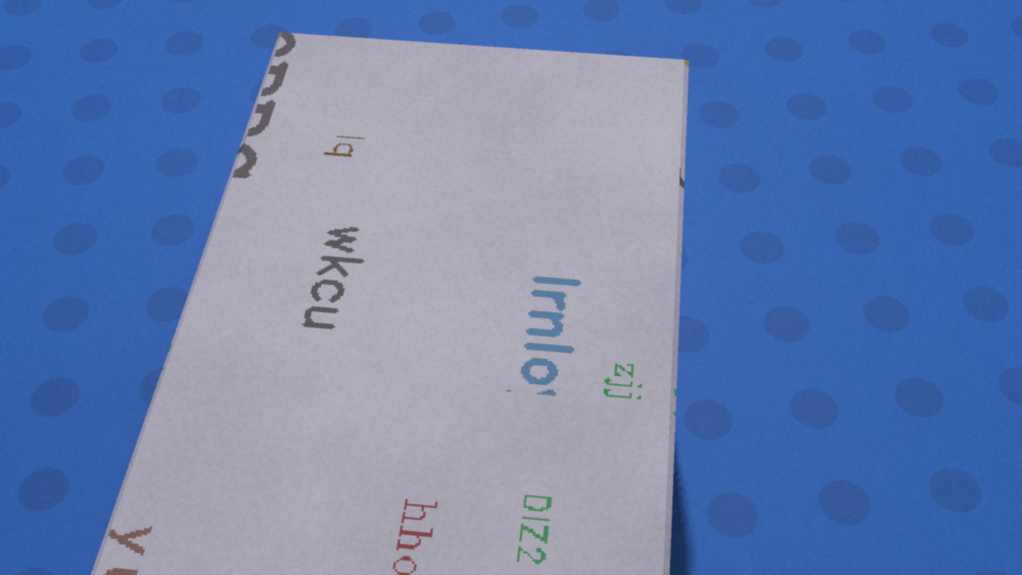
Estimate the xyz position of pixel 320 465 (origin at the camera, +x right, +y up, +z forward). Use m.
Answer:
(-0.024, -0.022, 0.164)

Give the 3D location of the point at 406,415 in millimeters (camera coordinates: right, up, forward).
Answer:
(-14, -17, 169)

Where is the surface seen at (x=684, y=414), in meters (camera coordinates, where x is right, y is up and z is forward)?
(0.034, -0.025, 0.253)

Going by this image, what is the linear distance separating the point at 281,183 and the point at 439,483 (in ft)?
0.191

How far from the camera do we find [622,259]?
0.186 metres

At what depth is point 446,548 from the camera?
0.157 metres

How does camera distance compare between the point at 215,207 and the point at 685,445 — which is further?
the point at 215,207

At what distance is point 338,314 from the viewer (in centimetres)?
18.0

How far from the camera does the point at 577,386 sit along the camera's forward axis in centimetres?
17.2

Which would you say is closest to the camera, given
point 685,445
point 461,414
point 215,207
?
point 461,414

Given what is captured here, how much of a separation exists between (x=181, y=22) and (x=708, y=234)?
146mm

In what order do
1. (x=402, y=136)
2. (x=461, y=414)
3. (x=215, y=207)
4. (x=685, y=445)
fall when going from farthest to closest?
(x=215, y=207), (x=685, y=445), (x=402, y=136), (x=461, y=414)

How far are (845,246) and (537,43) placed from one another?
0.094 m

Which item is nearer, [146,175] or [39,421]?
[39,421]

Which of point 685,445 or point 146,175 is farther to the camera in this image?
point 146,175

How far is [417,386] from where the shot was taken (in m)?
0.172

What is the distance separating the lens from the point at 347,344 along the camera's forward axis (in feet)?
0.580

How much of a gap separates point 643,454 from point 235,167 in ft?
0.256

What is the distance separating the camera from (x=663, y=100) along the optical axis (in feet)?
0.680

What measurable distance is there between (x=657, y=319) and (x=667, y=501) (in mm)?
28

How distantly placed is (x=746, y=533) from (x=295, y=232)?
0.336 feet

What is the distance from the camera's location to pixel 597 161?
0.199 meters

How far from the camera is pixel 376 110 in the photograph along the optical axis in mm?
206
